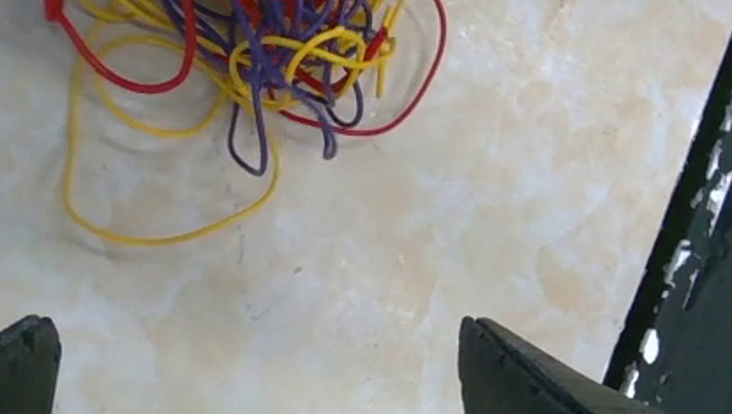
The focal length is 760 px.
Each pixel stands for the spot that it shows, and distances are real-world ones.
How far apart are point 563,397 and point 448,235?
163mm

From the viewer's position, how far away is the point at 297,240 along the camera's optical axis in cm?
25.3

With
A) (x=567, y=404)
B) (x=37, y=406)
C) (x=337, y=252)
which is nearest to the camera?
(x=567, y=404)

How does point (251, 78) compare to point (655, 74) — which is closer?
point (251, 78)

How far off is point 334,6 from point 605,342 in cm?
15.5

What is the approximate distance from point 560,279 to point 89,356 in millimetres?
164

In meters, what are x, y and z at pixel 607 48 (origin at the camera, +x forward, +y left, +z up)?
(0.281, -0.082, 0.055)

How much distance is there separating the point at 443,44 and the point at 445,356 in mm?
106

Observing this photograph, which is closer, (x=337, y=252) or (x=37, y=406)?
(x=37, y=406)

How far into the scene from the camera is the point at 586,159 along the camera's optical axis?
28.0 cm

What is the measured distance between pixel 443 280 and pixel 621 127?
0.08 m

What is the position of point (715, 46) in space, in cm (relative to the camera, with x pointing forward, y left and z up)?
(29.2, -12.2, 5.7)

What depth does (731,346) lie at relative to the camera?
11.58 inches

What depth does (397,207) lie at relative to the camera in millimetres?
262

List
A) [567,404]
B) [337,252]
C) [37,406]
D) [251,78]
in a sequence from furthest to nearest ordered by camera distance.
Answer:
[337,252] > [251,78] > [37,406] > [567,404]

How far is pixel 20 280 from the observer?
22.9cm

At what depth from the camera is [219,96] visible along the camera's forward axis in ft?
0.80

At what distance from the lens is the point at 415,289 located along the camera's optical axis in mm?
265

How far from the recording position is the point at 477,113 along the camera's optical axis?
0.27 meters

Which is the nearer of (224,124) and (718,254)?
(224,124)

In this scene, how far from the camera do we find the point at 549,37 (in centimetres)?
27.5

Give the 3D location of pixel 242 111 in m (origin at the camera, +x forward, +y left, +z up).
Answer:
(0.247, 0.041, 0.031)

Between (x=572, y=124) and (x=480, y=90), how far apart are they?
35mm
